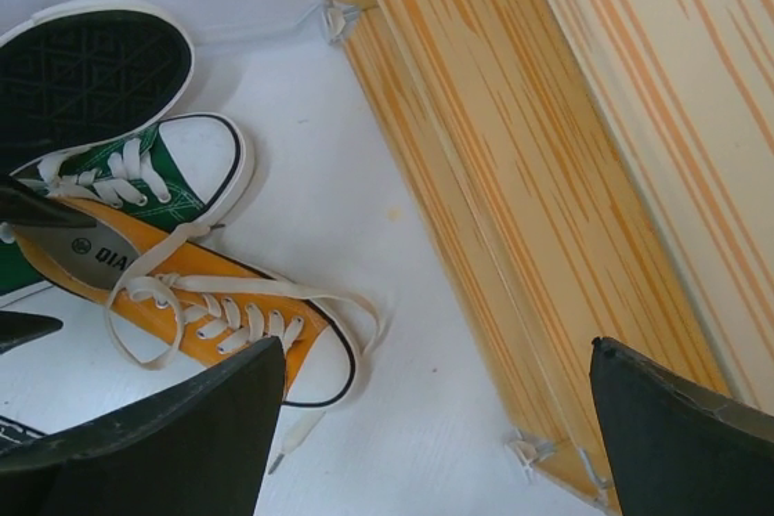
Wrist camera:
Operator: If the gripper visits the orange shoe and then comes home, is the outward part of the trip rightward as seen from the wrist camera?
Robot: No.
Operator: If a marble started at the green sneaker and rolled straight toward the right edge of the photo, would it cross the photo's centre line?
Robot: Yes.
